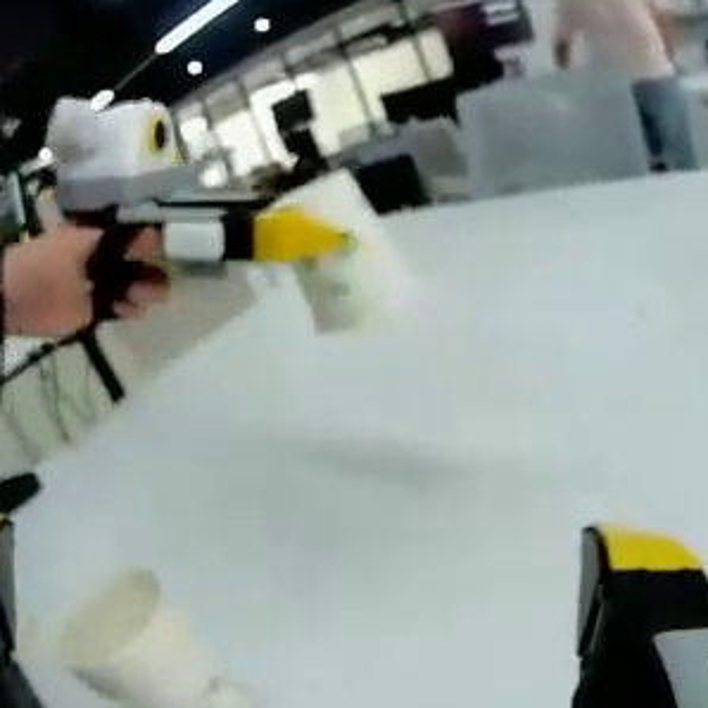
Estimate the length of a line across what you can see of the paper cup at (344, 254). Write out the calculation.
Actual span: about 8.7 cm
Opposite edges: (316, 182), (370, 322)
Span in the image = sqrt((370 - 316)^2 + (322 - 182)^2) = 150 px
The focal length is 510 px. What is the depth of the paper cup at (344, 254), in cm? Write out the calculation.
Distance = focal length * actual span / span in the image = 510 * 8.7 / 150 = 29.6 cm
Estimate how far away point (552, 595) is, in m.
0.231
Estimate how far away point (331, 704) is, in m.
0.219
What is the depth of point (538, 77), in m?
0.968
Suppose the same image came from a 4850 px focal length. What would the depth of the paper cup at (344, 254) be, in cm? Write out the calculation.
Distance = focal length * actual span / span in the image = 4850 * 8.7 / 150 = 281.3 cm
